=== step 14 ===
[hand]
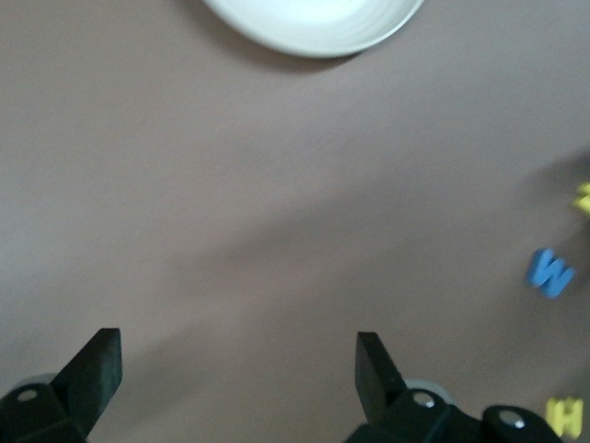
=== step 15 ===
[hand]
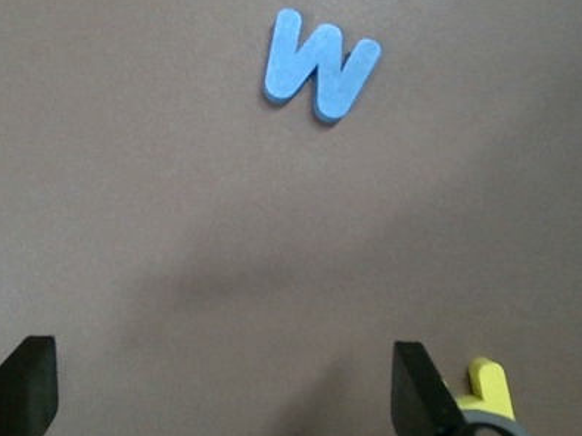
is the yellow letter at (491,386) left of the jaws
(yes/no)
No.
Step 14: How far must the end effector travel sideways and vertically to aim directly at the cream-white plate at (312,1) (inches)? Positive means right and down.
[+1.8, -7.7]
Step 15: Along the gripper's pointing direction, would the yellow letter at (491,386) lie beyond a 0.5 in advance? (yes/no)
Yes.
